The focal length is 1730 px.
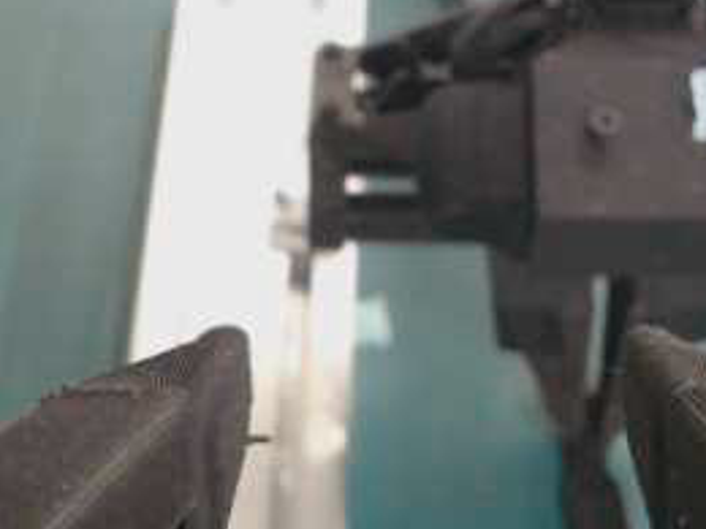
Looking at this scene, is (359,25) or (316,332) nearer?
(316,332)

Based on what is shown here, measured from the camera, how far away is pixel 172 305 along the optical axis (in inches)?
19.56

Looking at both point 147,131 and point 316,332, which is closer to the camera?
point 316,332

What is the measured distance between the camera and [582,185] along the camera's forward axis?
0.345 m

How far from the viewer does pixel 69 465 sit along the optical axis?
109 mm

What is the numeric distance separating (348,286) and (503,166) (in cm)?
15.4

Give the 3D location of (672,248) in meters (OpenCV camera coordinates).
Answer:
(0.064, -0.003, 0.352)

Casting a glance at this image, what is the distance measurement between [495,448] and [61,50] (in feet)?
0.676

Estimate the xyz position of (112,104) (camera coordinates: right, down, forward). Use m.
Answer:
(-0.077, -0.051, 0.573)

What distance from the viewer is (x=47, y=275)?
529mm

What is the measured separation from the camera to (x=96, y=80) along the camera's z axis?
0.580 meters

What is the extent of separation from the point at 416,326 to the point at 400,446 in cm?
4.3

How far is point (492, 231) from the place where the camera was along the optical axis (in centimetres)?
36.5

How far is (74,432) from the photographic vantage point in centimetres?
11.7

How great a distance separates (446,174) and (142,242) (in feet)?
0.646

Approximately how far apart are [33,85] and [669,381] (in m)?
0.467

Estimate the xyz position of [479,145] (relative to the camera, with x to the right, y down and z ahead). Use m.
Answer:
(0.025, -0.024, 0.357)

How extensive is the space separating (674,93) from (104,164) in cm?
24.9

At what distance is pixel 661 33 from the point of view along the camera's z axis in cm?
38.0

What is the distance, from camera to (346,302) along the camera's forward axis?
0.500 meters
